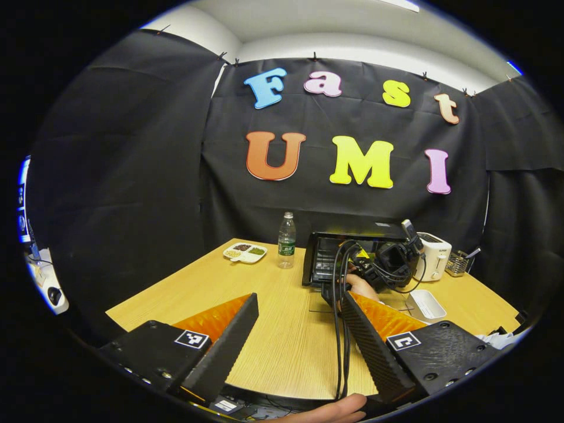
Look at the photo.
the spot at pixel (378, 228) depth from viewpoint: 55 cm
the spot at pixel (192, 275) depth from viewpoint: 52 cm
the spot at pixel (325, 118) depth from viewpoint: 88 cm
the spot at pixel (311, 108) depth from viewpoint: 88 cm
the spot at pixel (449, 302) depth from viewpoint: 32 cm
the spot at pixel (263, 342) depth from viewpoint: 28 cm
distance from camera to the spot at pixel (150, 265): 69 cm
direct distance the spot at pixel (378, 228)–the spot at pixel (192, 275): 63 cm
